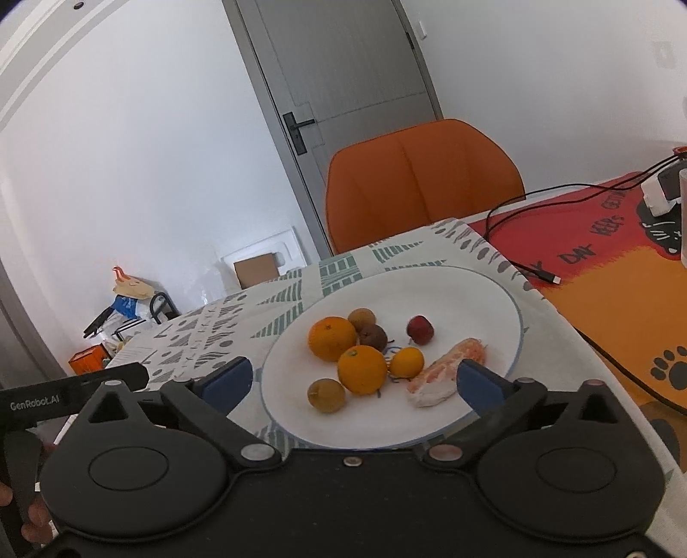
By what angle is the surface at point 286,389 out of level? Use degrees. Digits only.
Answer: 42
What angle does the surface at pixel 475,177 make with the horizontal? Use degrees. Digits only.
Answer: 69
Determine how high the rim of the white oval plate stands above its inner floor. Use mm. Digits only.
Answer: 33
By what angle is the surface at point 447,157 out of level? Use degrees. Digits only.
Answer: 68
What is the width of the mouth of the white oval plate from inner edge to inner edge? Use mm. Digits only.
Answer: 192
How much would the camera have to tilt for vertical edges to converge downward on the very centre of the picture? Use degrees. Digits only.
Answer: 65
